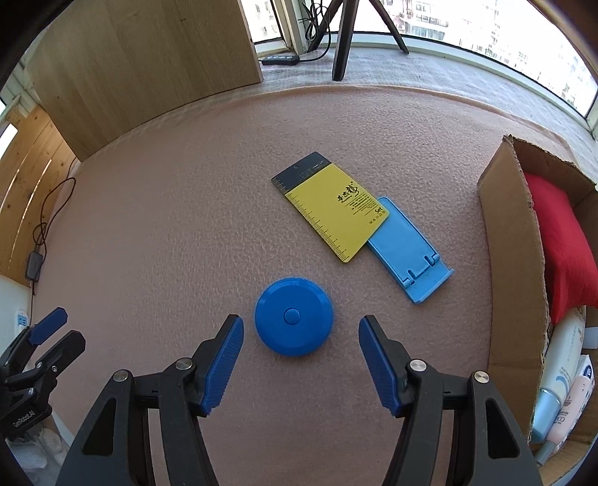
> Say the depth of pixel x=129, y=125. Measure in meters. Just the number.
0.310
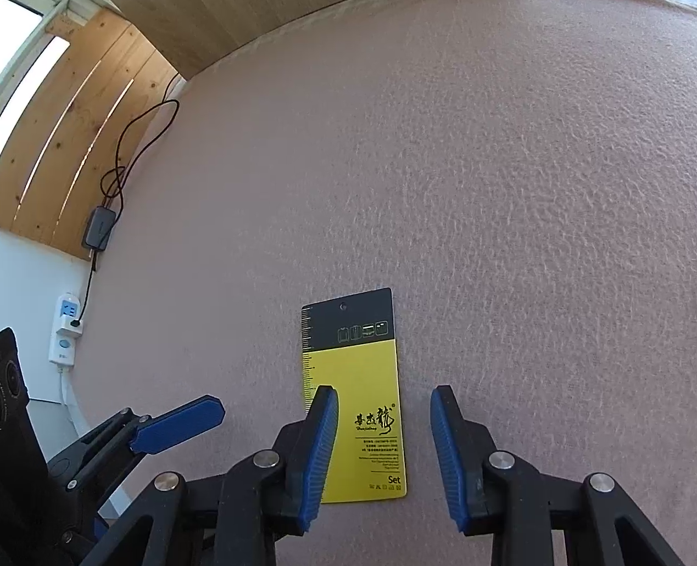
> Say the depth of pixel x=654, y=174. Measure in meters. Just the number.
0.096
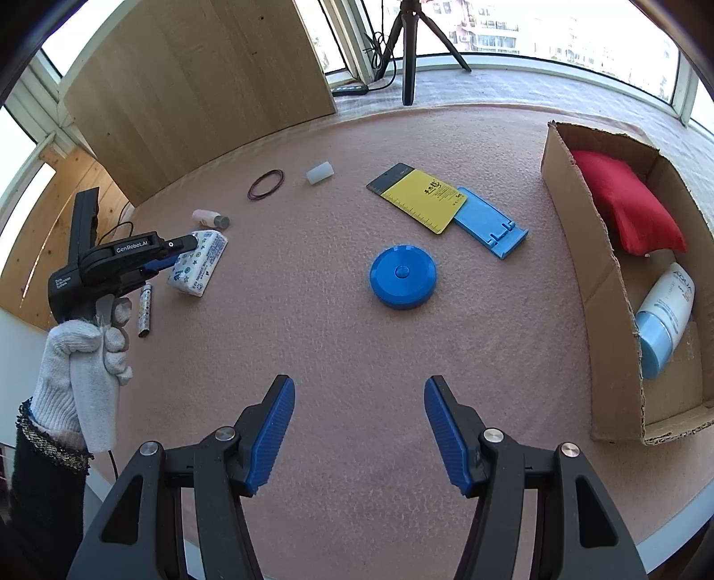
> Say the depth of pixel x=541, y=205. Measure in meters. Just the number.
0.200
